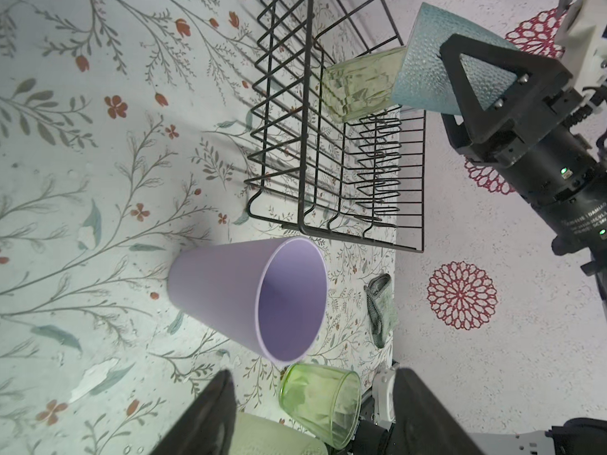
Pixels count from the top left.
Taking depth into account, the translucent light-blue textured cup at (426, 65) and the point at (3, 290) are 33.6 cm apart.
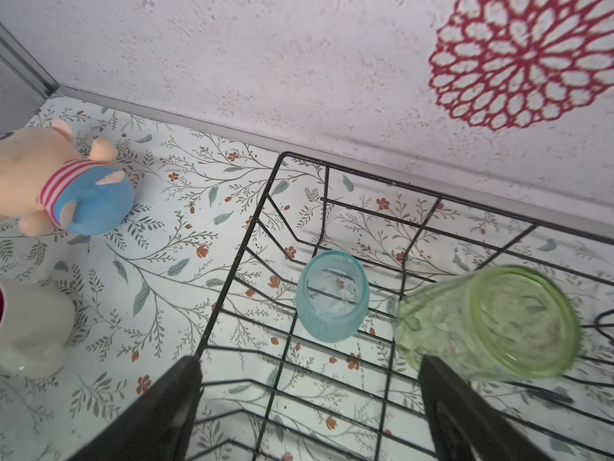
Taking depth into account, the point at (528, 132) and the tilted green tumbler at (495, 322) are 26.5 cm apart.
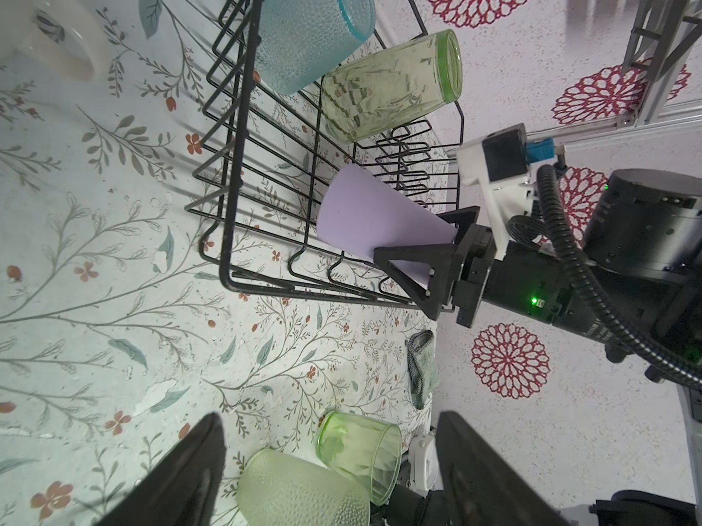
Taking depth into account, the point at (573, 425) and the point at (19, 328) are 91.4 cm apart.
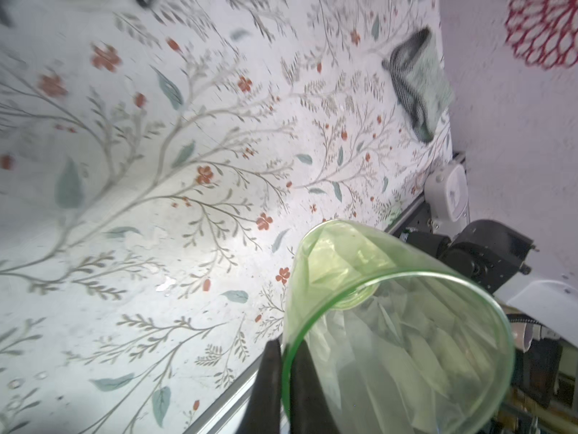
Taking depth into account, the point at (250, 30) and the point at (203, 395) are 32.0 cm apart.
